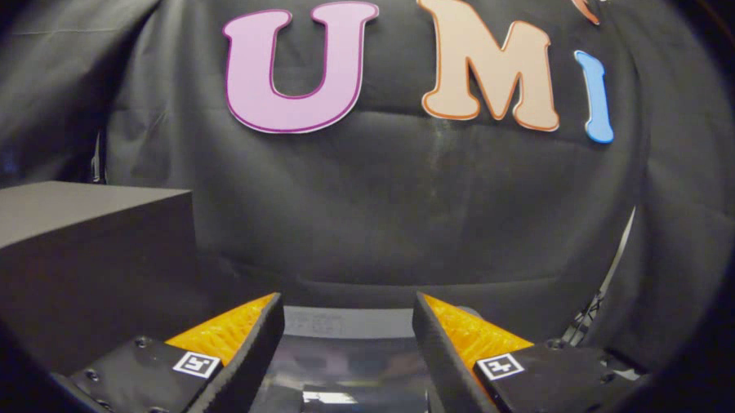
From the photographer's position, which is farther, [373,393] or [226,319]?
[373,393]

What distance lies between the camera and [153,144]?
1.312 feet

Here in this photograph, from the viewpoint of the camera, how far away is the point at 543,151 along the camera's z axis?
0.45 metres

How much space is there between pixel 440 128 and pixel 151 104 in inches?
22.35

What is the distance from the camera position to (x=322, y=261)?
1.615ft

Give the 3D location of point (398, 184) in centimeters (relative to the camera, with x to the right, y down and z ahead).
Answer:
(5.3, -4.2, 45.6)

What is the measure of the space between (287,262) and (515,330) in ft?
2.09

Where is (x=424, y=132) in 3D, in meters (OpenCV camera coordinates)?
(0.096, -0.141, 0.427)

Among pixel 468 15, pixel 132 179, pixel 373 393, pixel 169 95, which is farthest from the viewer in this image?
pixel 132 179

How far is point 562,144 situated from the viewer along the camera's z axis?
456 mm

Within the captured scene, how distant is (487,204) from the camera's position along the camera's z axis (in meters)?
0.47

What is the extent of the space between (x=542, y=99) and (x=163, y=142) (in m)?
0.77

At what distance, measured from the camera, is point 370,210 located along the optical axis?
1.541ft

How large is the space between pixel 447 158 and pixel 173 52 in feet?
1.97

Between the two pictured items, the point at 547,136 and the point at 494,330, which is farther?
the point at 547,136

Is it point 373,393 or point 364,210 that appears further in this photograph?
point 364,210

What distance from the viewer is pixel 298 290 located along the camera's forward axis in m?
0.51

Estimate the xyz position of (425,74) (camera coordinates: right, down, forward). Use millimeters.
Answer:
(100, -252, 391)

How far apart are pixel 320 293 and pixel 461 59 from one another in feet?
1.86

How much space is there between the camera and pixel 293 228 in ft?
1.55

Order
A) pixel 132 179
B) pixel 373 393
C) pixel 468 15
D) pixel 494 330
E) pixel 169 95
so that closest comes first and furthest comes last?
pixel 494 330, pixel 373 393, pixel 468 15, pixel 169 95, pixel 132 179

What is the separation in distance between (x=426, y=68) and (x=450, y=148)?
0.17 m

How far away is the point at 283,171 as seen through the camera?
0.45 metres
